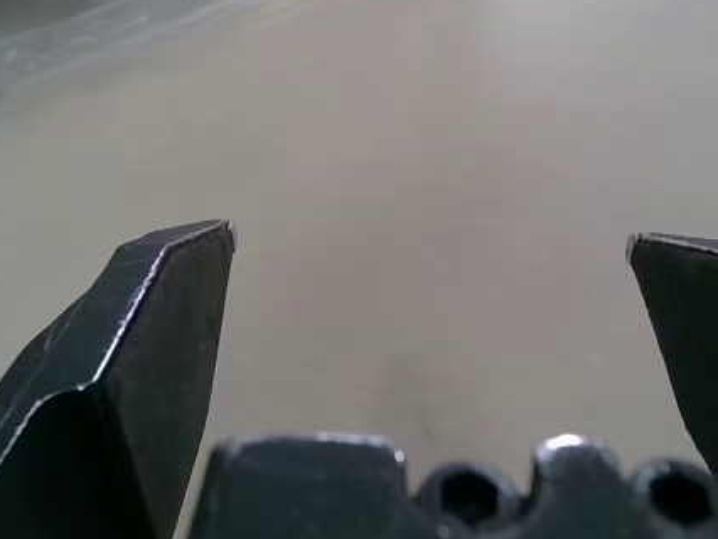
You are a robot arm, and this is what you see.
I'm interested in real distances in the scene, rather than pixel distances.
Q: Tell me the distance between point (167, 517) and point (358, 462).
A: 2.7 cm.
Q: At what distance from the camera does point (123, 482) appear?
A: 6.4 cm.
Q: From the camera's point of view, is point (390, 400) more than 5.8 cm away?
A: Yes.
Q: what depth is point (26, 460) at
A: 5.7 cm.
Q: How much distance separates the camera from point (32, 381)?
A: 6.0 cm.
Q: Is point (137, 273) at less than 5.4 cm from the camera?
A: No.
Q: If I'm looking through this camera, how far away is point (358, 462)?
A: 5.6 cm.
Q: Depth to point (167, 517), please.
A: 7.2 cm.
